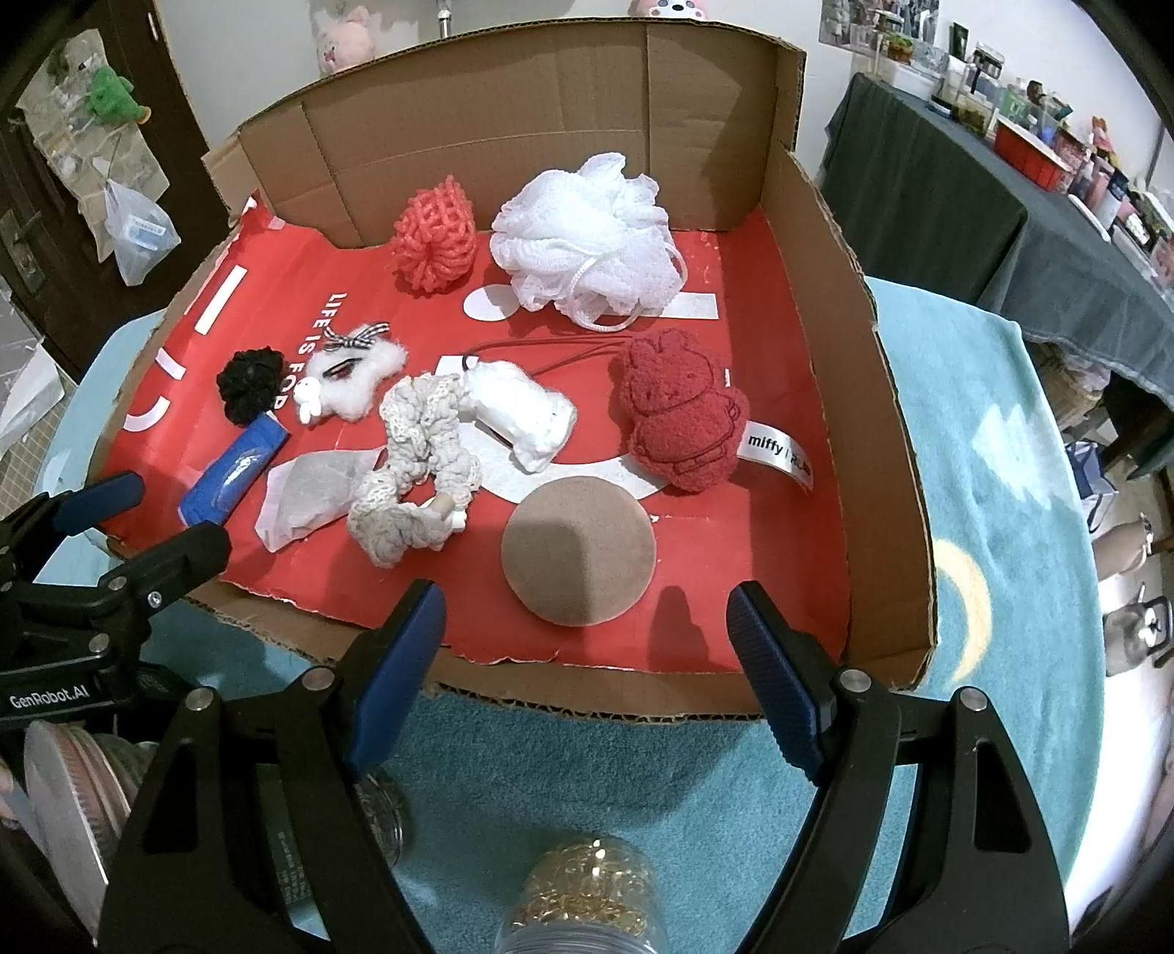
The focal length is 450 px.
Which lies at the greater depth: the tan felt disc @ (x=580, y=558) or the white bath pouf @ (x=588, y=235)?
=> The white bath pouf
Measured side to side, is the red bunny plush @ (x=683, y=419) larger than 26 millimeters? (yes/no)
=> Yes
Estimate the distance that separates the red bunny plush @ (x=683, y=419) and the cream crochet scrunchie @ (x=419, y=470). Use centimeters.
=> Approx. 10.1 centimeters
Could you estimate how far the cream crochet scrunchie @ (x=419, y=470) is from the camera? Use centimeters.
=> Approx. 16.9 centimeters
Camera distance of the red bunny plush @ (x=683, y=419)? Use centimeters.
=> Approx. 15.4 centimeters
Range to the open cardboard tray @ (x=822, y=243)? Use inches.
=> Approx. 5.7 inches
